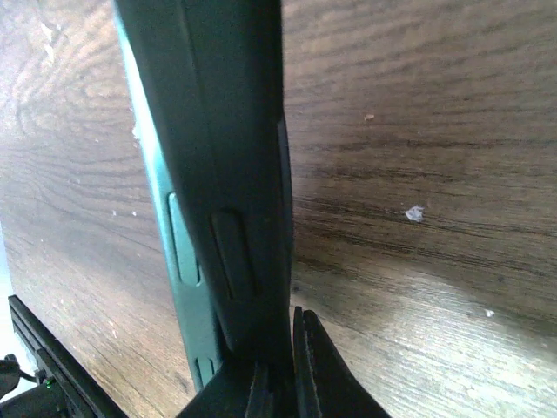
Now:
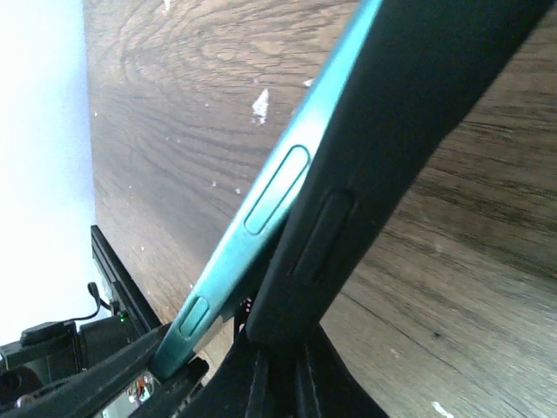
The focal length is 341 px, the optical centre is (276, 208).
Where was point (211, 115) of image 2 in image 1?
[102, 149]
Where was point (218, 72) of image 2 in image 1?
[102, 109]
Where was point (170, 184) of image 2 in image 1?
[77, 225]
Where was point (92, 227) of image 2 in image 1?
[10, 298]
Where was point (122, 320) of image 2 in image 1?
[48, 387]
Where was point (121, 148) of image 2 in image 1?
[28, 203]
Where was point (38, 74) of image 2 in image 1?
out of view
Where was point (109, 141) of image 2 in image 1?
[15, 199]
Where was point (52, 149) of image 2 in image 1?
out of view
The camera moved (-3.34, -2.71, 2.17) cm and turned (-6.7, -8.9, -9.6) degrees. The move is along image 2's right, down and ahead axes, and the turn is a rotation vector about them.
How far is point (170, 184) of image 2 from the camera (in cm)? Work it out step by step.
Match in image 1: (77, 225)
Lens distortion: small
Corrected for the turn = (77, 225) rotated by (6.7, 8.9, 9.6) degrees = (145, 158)
Shift in y = 158 - 184 = -26 px
Pixels from centre = 158 - 208 = -50 px
Depth = (focal length * move down - pixels from centre * move ahead) / shift = (341 * (-2.71) - (-50) * 2.17) / (-26) = (-924.11 - (-108.5)) / (-26) = -815.61 / (-26) = 31.4 cm
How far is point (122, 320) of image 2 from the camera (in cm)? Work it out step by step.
Match in image 1: (48, 387)
Lens distortion: small
Corrected for the turn = (48, 387) rotated by (6.7, 8.9, 9.6) degrees = (106, 296)
Shift in y = 296 - 320 = -24 px
Pixels from centre = 296 - 208 = 88 px
Depth = (focal length * move down - pixels from centre * move ahead) / shift = (341 * (-2.71) - 88 * 2.17) / (-24) = (-924.11 - 190.96) / (-24) = -1115.07 / (-24) = 46.5 cm
